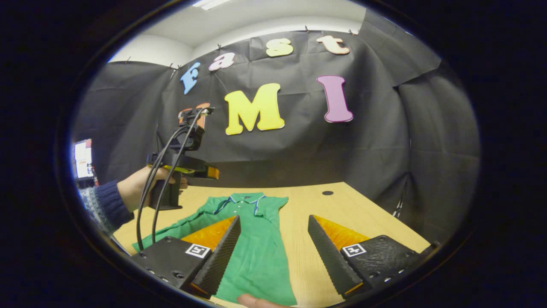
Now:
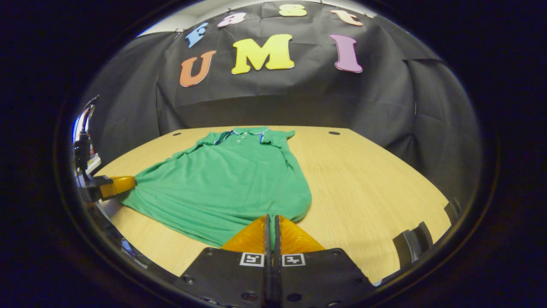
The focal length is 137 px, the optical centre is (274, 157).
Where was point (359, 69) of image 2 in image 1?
[349, 117]
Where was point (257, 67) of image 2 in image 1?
[249, 128]
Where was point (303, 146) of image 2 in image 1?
[293, 215]
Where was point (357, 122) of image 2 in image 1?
[352, 174]
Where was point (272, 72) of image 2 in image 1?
[263, 134]
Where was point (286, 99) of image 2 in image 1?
[279, 161]
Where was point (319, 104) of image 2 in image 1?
[312, 163]
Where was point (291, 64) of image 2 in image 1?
[282, 123]
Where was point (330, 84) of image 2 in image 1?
[322, 140]
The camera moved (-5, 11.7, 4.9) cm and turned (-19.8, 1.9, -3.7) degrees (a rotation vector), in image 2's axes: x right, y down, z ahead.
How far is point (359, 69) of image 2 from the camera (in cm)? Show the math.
Same point in image 1: (349, 117)
Lens distortion: too large to triangulate
Depth ≈ 46.7 cm
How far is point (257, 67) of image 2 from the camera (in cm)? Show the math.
Same point in image 1: (249, 128)
Lens distortion: too large to triangulate
Depth ≈ 57.8 cm
